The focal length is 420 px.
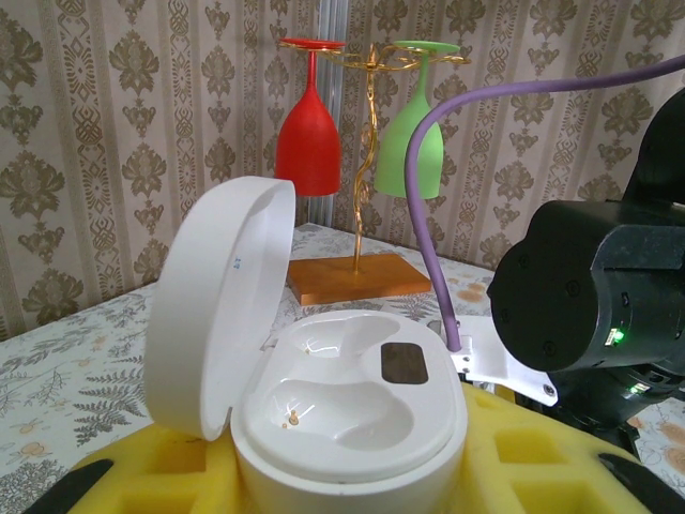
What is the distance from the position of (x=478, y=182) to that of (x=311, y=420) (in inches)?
30.81

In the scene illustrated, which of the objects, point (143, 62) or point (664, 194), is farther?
point (143, 62)

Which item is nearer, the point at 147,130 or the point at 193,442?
the point at 193,442

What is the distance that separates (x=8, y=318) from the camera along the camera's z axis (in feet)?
1.525

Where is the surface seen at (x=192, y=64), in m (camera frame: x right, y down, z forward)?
(-0.221, -0.276, 0.593)

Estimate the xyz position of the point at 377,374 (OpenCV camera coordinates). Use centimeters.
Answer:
(0.6, 2.1, 7.5)

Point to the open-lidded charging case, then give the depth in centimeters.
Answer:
(348,411), 6.8 centimeters

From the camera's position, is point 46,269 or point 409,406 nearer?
point 409,406

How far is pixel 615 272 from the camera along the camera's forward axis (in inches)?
6.17

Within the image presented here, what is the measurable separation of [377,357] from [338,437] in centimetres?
2.1

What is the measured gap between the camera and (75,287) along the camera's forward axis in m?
0.524

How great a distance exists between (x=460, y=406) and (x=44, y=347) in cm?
51.7

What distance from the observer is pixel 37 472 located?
1.016ft

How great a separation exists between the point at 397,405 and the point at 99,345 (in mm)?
488

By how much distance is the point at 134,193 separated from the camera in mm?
564

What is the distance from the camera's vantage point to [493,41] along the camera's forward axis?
0.708m

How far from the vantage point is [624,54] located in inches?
24.74

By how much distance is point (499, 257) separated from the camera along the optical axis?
2.652ft
